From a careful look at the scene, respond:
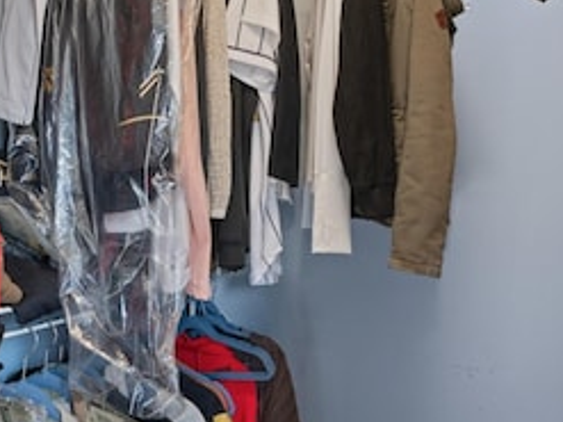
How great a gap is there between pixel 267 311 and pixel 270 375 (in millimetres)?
354

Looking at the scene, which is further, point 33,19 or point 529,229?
point 529,229

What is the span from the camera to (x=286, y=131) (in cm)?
156

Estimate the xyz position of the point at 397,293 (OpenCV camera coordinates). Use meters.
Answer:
(0.34, 0.24, 1.94)

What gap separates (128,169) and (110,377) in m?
0.44

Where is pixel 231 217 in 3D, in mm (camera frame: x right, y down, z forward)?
(-119, 13, 1524)

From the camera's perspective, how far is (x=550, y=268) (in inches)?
72.1

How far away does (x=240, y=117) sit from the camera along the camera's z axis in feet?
5.16

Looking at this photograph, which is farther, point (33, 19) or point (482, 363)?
point (482, 363)

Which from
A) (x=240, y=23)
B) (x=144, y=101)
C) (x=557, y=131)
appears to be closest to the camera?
(x=144, y=101)

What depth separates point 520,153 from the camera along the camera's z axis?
1.84 meters

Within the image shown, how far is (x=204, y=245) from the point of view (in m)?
1.38

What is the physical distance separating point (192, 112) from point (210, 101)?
3.8 inches

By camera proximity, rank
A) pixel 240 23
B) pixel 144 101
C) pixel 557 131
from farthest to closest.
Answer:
pixel 557 131, pixel 240 23, pixel 144 101

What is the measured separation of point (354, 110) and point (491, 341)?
2.72 ft

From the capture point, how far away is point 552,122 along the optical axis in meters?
1.82

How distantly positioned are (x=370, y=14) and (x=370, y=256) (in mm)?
738

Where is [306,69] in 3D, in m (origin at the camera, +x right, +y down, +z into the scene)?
(0.06, -0.37, 1.67)

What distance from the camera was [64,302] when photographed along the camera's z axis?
4.22ft

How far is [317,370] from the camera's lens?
79.5 inches

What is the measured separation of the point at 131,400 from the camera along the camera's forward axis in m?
1.36

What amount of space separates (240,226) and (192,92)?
364mm

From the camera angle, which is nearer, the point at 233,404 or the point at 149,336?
the point at 149,336
